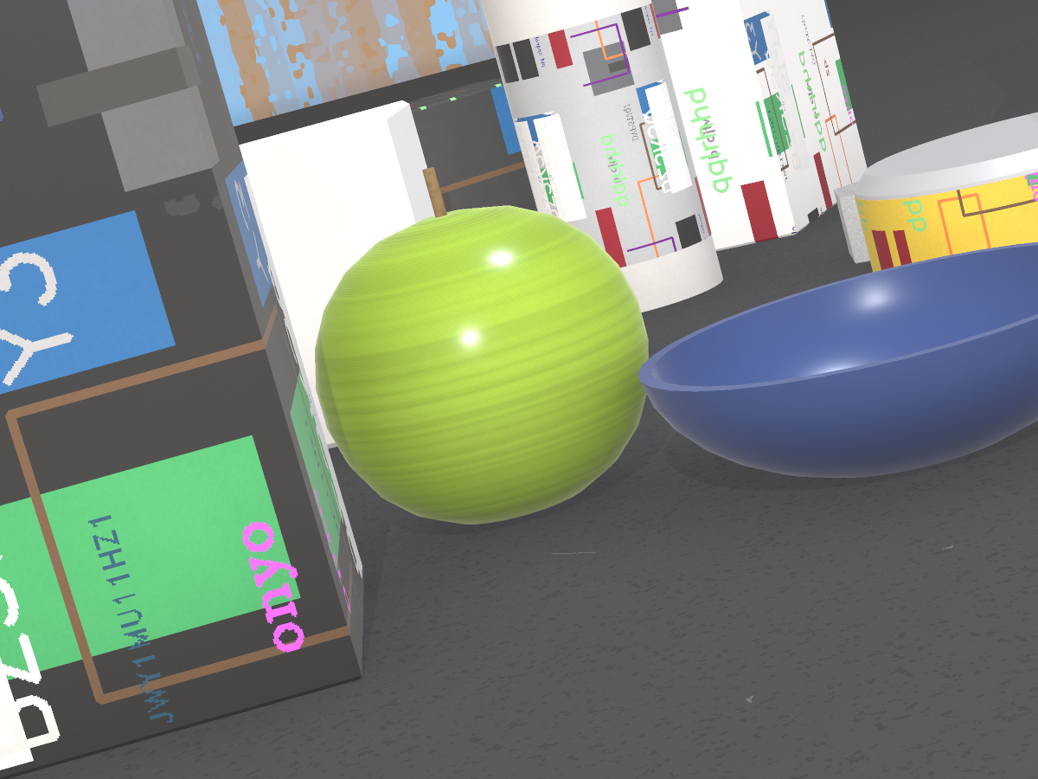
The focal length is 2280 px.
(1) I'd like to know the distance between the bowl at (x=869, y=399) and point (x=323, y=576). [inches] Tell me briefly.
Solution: Roughly 4 in in a straight line.
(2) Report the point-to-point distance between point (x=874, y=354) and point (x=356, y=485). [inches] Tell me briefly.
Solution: My estimate is 5 in.
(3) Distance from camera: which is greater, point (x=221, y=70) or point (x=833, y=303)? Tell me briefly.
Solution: My answer is point (x=221, y=70).
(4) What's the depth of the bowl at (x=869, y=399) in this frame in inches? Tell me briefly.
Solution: I'd estimate 16 in.
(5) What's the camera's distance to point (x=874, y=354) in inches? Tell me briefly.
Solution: The camera is 19 in from point (x=874, y=354).
